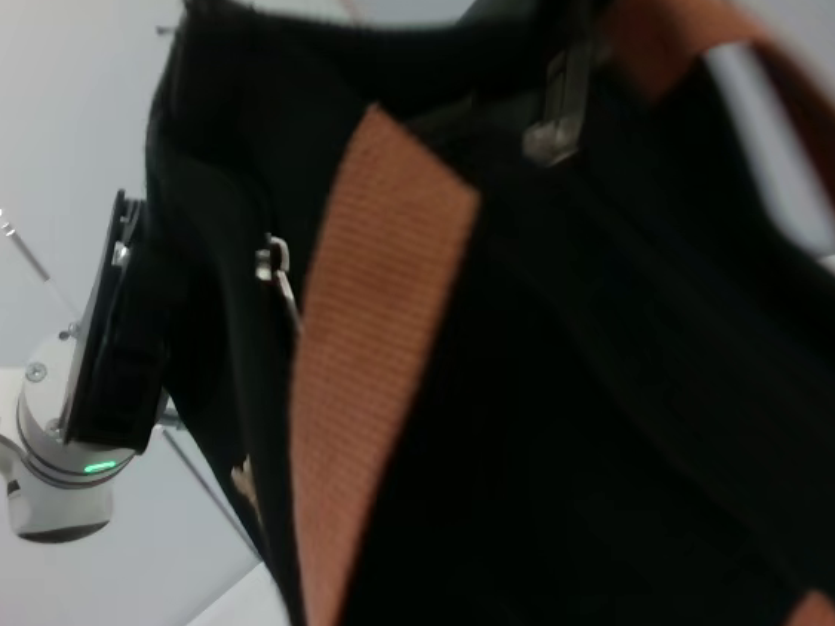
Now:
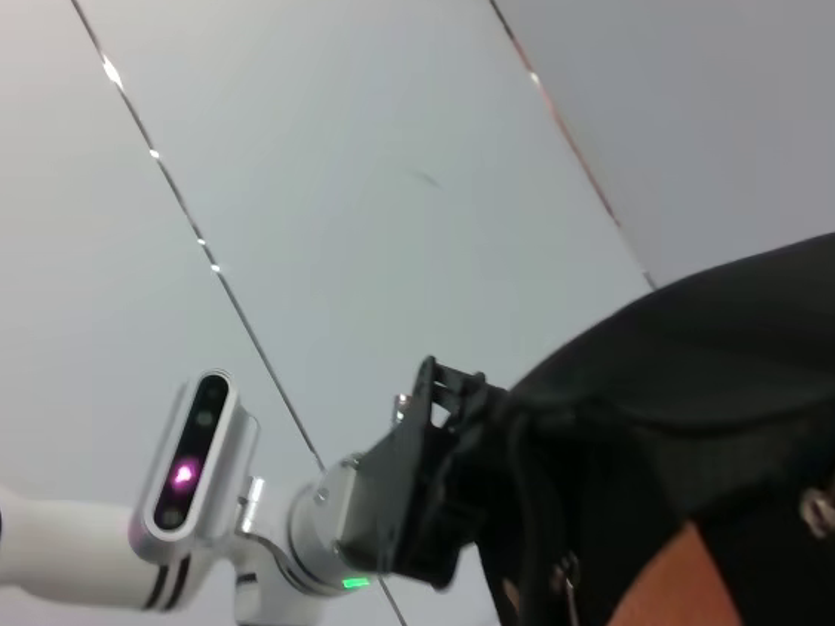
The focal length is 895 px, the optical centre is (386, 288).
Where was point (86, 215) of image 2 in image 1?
out of view
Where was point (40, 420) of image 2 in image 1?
out of view
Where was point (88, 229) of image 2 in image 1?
out of view
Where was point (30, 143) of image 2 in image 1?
out of view
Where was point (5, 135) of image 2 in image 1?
out of view
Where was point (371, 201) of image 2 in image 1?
[138, 86]
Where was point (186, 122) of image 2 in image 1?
out of view
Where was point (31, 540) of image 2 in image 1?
out of view
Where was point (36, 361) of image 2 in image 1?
out of view
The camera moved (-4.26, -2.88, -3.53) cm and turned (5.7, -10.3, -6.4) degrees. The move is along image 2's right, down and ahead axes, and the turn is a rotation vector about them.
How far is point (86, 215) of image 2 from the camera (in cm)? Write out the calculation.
Match in image 1: out of view, so can't triangulate
Estimated depth ~ 85.4 cm
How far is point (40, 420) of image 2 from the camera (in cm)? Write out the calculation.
Match in image 1: out of view, so can't triangulate
Estimated depth ~ 81.8 cm
